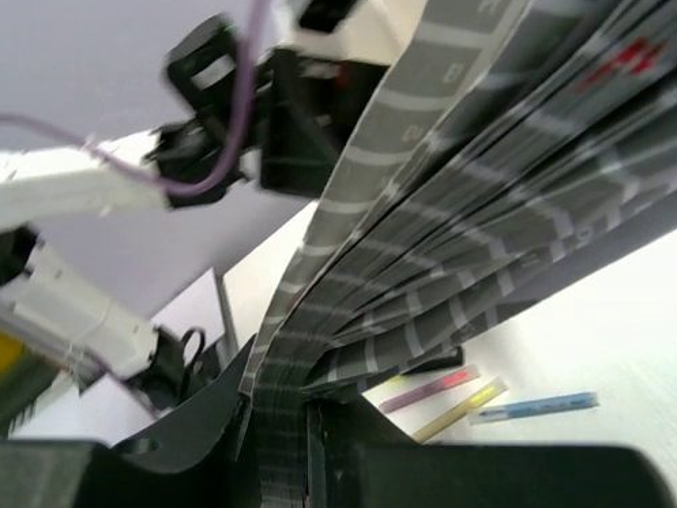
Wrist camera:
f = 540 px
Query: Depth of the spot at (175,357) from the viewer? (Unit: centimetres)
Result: 70.2 centimetres, roughly.
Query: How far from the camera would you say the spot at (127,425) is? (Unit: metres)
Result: The depth is 0.867 metres.
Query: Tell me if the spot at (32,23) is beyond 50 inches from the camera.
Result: no
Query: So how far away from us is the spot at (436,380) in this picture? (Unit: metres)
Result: Maybe 0.577 metres.
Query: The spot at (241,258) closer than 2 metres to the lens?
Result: yes
